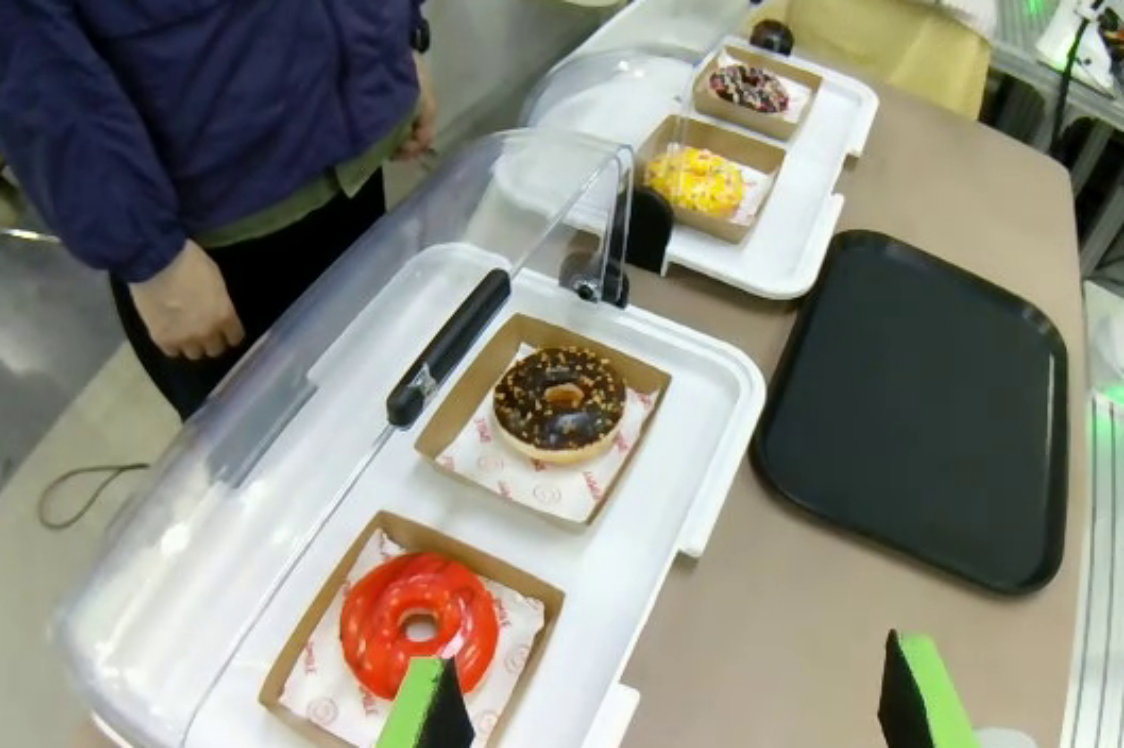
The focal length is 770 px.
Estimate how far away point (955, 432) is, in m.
0.598
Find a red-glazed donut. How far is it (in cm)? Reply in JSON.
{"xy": [413, 585], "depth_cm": 43.1}
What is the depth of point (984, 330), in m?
0.675
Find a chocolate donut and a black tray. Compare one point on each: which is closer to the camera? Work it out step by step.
Chocolate donut: at (559, 398), depth ~ 53.6 cm
Black tray: at (914, 426), depth ~ 59.6 cm
Depths: 53.6 < 59.6
Closer: chocolate donut
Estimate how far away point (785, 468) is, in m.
0.554
